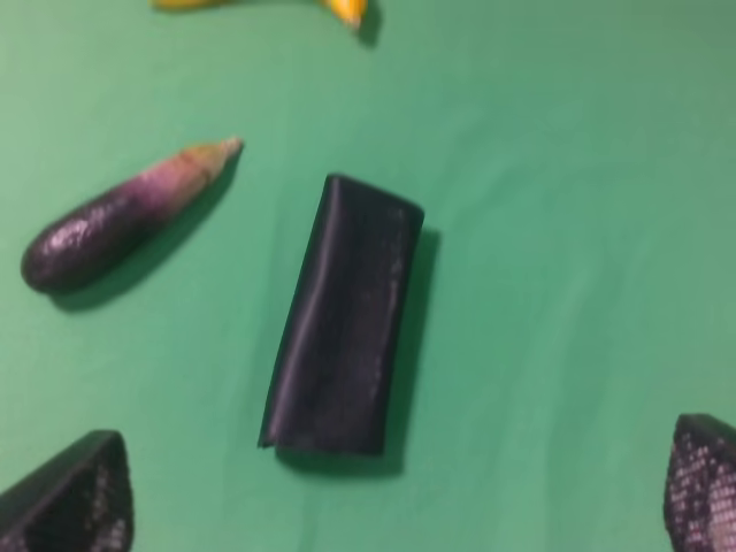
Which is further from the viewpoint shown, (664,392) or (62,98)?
(62,98)

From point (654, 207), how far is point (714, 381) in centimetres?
12.0

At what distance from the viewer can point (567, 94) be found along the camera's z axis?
0.506 meters

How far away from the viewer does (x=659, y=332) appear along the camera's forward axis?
429mm

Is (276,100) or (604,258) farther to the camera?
(276,100)

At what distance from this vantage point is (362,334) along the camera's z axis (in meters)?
0.412

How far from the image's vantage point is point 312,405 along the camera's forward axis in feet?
1.295

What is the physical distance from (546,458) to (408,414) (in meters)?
0.083

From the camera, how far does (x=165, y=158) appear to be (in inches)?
20.13

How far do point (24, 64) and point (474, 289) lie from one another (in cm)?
39.8

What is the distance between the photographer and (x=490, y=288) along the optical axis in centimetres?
45.0

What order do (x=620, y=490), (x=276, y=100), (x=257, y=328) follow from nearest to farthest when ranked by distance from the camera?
(x=620, y=490) → (x=257, y=328) → (x=276, y=100)

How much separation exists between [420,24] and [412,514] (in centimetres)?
36.3

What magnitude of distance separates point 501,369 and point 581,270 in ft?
0.281

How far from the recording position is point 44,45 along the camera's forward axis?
0.562 meters

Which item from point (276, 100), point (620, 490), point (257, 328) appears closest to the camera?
point (620, 490)

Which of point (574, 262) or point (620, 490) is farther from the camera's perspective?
point (574, 262)

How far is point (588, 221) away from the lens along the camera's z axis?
0.464 m

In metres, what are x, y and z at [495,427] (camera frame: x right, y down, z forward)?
(0.077, 0.087, 0.413)

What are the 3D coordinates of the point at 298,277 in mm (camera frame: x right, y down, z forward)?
(-45, -2, 463)

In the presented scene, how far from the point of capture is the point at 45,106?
538 millimetres

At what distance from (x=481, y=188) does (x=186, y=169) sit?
202 mm

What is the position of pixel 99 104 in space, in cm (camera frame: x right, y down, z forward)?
(-20.3, -13.5, 53.5)
